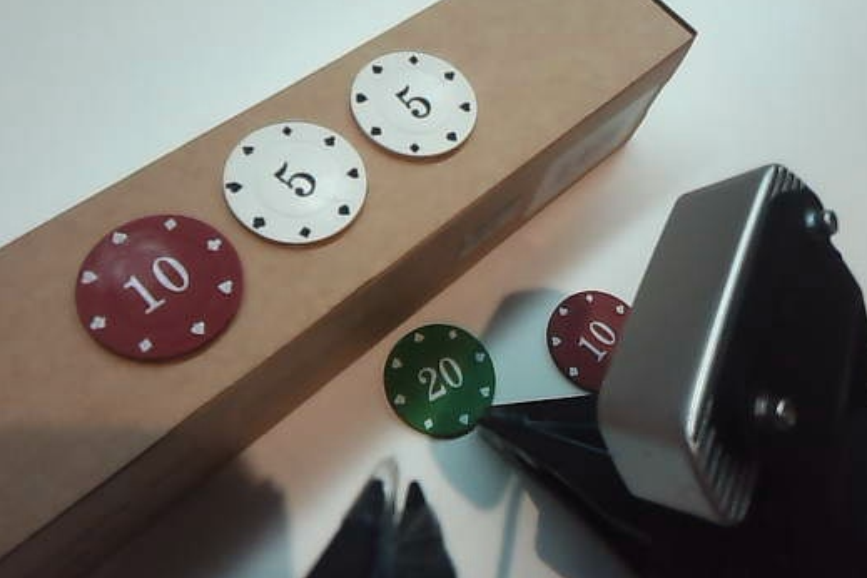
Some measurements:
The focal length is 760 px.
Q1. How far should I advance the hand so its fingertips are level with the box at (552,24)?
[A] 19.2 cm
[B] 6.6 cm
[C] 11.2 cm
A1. [A] 19.2 cm

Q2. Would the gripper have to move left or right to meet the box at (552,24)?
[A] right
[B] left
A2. [A] right

